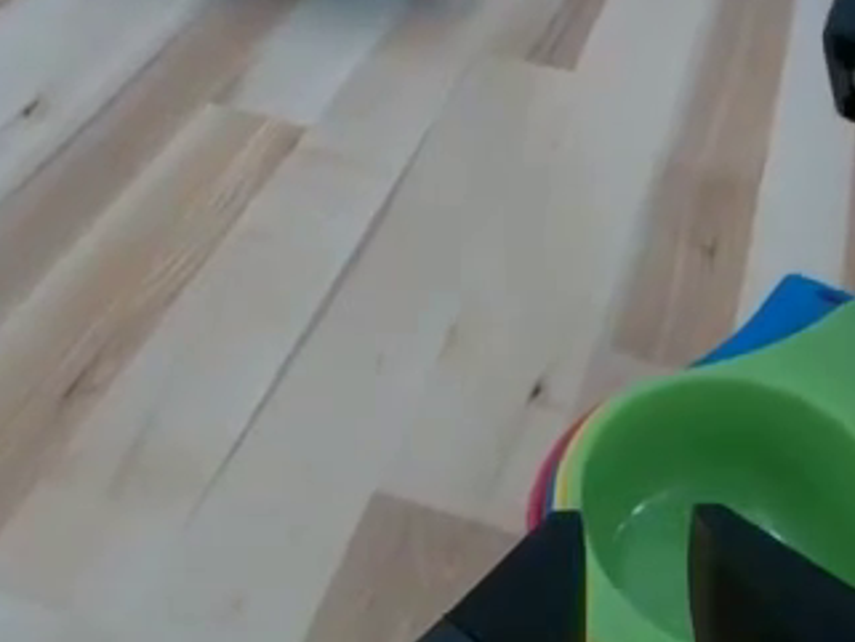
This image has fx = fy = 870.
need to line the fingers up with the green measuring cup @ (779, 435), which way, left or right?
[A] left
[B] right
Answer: B
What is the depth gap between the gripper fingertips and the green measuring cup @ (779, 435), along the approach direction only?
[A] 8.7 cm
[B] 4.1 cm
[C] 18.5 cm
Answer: A
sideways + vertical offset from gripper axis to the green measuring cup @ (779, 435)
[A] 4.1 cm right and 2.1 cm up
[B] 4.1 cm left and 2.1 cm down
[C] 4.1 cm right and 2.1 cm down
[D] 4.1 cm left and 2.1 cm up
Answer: C
